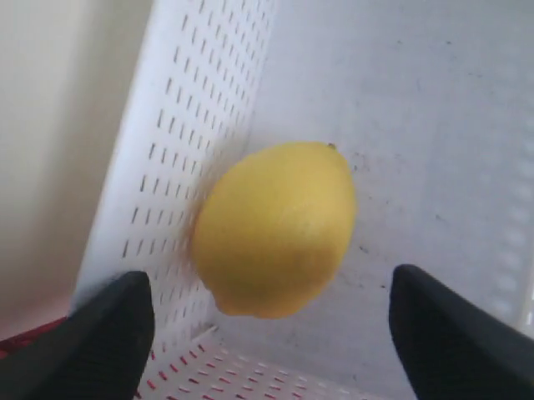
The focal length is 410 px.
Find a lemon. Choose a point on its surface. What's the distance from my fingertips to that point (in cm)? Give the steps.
Where the fingertips would meet: pixel (271, 299), depth: about 12.0 cm
Lemon: pixel (275, 225), depth: about 13.2 cm
Forward = object depth - fingertip depth = 13.2 - 12.0 = 1.2 cm
Right of the fingertips: about 0.2 cm
Down from the fingertips: about -2.0 cm
Total distance = sqrt(forward^2 + right^2 + down^2) = sqrt(1.2^2 + 0.2^2 + (-2.0)^2) = 2.3 cm
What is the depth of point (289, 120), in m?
0.189
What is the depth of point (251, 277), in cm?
13.3
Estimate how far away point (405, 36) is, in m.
0.185
